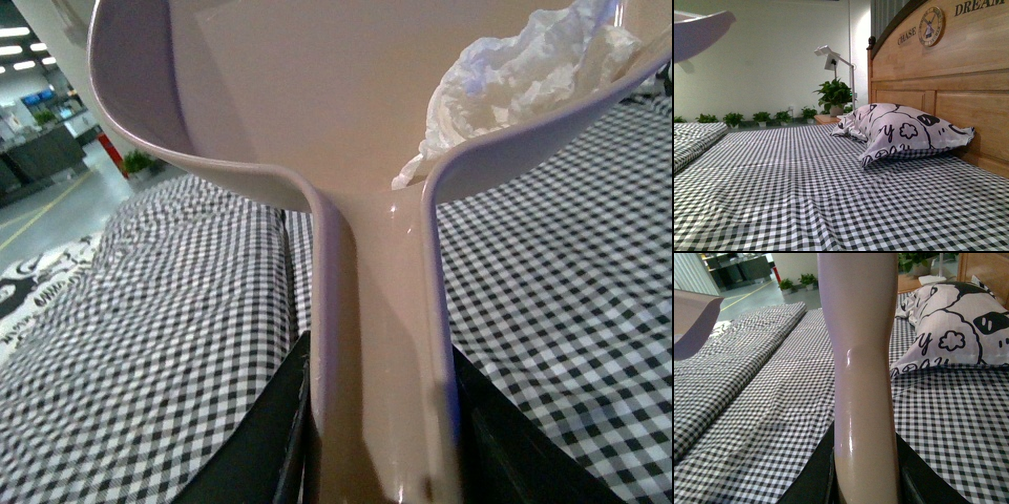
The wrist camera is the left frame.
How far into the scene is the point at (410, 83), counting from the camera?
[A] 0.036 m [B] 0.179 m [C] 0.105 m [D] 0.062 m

B

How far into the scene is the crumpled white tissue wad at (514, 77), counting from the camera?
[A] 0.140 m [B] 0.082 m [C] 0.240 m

A

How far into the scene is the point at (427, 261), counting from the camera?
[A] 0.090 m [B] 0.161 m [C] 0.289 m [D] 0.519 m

A

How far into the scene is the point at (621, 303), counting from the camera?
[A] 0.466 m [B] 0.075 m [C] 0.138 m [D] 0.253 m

A

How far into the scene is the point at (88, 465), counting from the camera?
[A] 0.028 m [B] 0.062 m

B

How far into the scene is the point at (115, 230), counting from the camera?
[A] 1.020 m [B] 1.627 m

A

